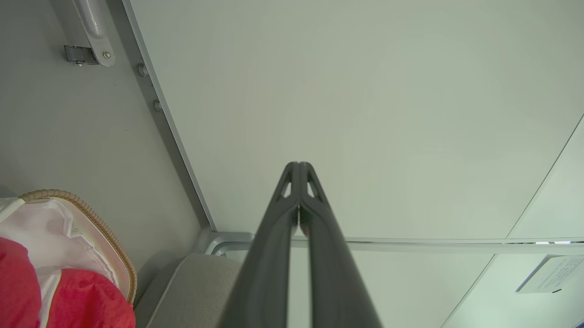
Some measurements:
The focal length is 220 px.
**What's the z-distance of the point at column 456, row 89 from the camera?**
51.9 centimeters

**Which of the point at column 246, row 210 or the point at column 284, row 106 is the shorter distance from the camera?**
the point at column 284, row 106

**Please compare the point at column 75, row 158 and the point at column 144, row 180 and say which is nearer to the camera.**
the point at column 75, row 158

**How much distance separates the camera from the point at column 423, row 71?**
50.9 centimeters

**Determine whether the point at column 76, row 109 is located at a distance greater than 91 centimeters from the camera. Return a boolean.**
false

